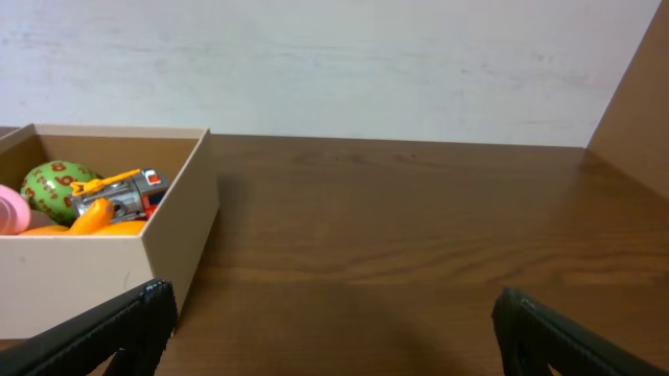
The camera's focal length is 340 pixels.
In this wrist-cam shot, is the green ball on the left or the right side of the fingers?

left

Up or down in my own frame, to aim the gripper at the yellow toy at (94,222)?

down

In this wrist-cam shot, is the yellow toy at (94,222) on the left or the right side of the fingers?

left

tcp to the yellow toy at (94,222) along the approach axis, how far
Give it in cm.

16.8 cm

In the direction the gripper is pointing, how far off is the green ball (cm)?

22.0 cm

